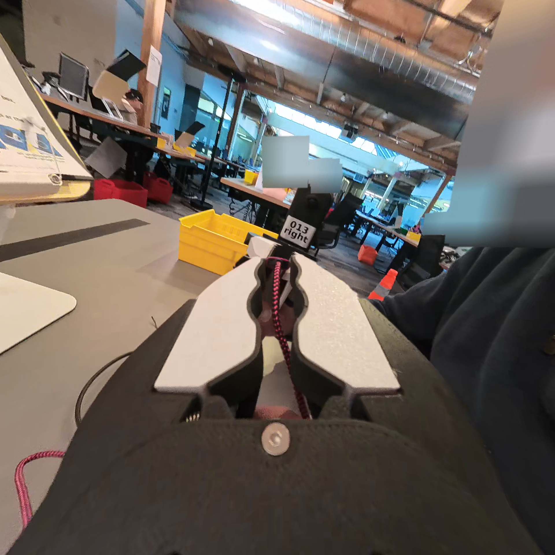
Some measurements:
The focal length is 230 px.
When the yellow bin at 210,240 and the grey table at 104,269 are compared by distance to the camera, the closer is the grey table.
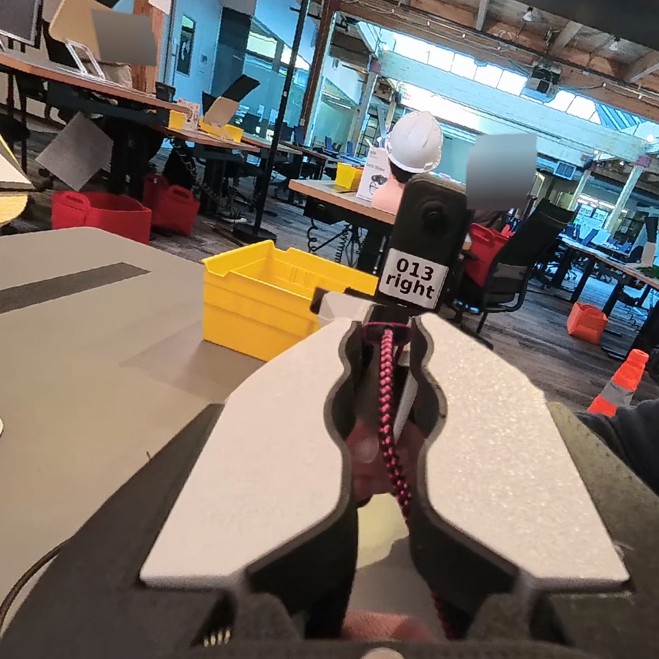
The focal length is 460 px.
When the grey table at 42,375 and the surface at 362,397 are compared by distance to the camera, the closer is the surface at 362,397.
